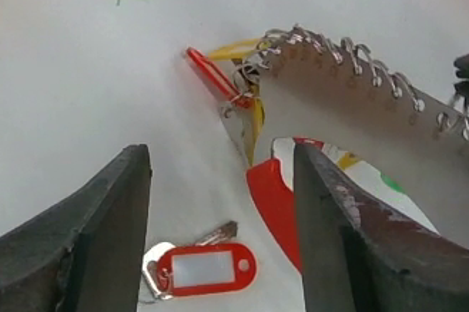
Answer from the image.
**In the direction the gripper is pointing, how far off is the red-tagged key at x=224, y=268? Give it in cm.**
2.0

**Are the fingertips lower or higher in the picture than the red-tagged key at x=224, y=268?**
higher

